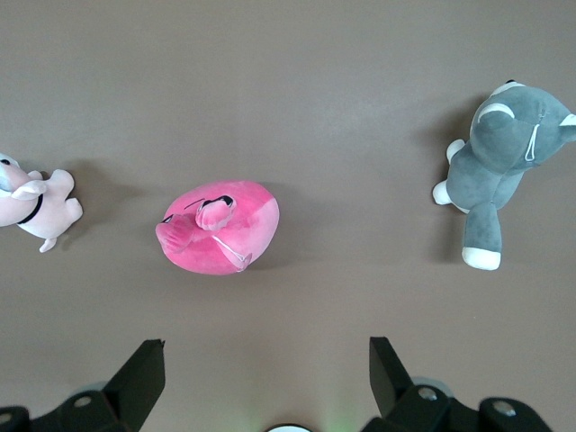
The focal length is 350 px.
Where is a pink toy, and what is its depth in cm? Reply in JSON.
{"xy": [220, 226], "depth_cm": 45.3}
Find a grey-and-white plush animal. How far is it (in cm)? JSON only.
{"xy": [499, 163], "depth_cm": 47.7}
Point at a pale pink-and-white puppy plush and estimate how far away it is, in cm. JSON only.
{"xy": [35, 205], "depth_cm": 54.1}
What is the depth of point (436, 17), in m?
0.563
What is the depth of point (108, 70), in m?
0.601
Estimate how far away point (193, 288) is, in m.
0.658
